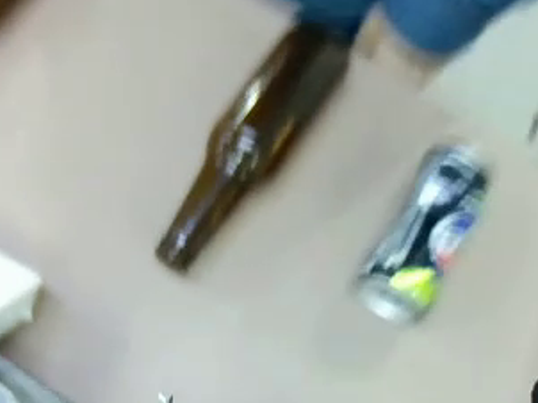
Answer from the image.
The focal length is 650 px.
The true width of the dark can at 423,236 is 45 millimetres.
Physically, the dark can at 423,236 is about 128 millimetres in length.
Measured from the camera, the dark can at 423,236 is 413 millimetres away.
